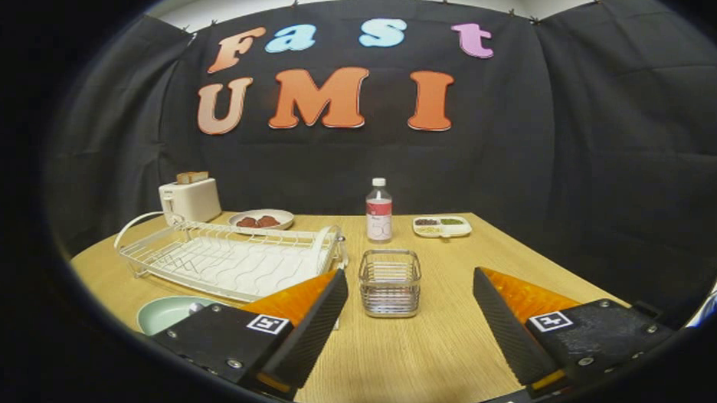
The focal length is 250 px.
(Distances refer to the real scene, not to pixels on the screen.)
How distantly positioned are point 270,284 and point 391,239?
1.098 feet

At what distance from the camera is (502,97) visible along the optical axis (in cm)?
74.2

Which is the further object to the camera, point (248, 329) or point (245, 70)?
point (245, 70)

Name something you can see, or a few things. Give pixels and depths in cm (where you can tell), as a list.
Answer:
- rack [227,257]: 47.5 cm
- basket [390,282]
- small snack tray [442,226]: 65.5 cm
- plate [170,312]
- bottle [378,211]: 57.3 cm
- toaster [190,198]: 63.1 cm

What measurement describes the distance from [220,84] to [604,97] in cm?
146.6

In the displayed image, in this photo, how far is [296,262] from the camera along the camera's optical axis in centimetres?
47.8

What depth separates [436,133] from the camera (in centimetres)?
79.3

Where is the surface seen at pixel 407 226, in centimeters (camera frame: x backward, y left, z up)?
(-72.1, -14.0, -8.5)

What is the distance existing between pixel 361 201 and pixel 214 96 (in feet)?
2.579

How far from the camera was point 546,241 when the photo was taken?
81.7 centimetres

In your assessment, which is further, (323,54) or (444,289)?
(323,54)

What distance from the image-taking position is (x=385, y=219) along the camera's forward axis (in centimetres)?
58.0

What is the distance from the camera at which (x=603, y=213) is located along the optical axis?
0.554m

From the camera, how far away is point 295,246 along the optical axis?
0.547 m

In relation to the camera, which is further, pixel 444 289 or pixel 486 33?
pixel 486 33

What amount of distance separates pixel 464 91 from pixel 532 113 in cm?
29.1

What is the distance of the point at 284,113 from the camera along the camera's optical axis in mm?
817

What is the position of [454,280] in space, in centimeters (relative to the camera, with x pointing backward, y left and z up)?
(-39.7, -16.3, -16.1)
